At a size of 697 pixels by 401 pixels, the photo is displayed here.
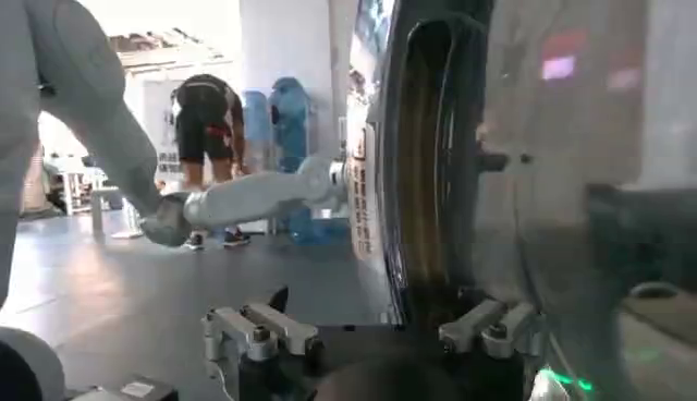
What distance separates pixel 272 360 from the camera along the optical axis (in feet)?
0.44

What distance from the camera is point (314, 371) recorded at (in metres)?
0.13

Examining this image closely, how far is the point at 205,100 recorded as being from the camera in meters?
1.74

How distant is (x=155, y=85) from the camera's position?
185.6 centimetres

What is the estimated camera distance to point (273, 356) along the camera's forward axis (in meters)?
0.14

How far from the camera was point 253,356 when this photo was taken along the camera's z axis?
132 mm
